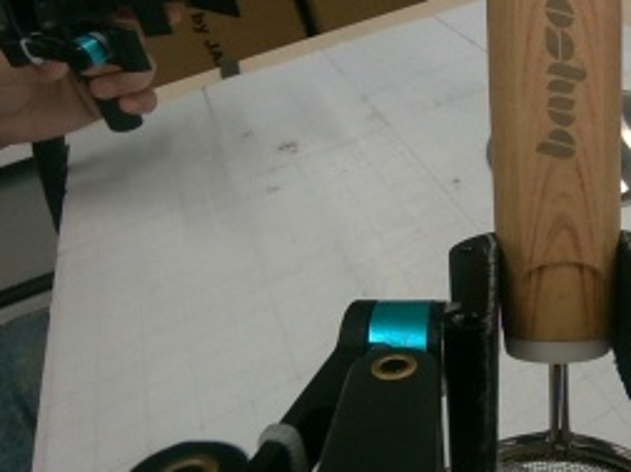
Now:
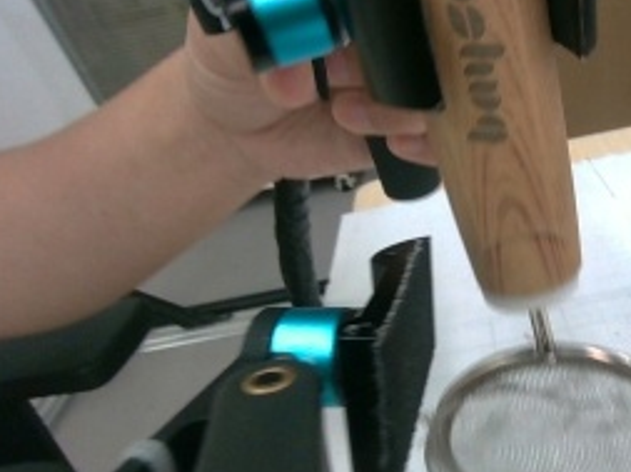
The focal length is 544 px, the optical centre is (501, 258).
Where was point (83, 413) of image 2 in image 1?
out of view
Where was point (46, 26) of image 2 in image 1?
out of view
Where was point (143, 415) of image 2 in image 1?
out of view
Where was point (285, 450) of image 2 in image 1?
on the gripper
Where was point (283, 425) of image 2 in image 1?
on the gripper
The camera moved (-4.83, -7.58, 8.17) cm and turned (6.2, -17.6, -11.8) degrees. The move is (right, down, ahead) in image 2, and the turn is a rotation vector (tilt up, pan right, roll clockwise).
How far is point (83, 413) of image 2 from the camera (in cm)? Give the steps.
Same point in image 1: out of view, so can't triangulate
Depth: about 127.4 cm
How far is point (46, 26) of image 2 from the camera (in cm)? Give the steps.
Same point in image 1: out of view, so can't triangulate
Depth: about 193.1 cm
